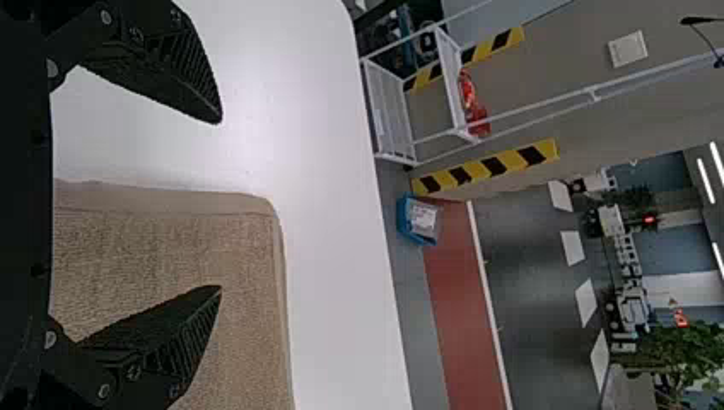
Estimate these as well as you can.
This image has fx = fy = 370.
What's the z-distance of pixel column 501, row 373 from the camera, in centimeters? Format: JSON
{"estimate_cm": 274.1}

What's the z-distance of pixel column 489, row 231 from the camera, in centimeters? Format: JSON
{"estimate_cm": 322.5}

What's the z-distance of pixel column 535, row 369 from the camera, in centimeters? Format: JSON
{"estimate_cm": 338.6}

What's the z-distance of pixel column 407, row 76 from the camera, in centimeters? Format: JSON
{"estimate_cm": 231.3}

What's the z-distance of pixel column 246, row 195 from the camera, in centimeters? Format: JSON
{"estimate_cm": 29.0}

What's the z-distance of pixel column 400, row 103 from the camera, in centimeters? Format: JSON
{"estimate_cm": 220.0}

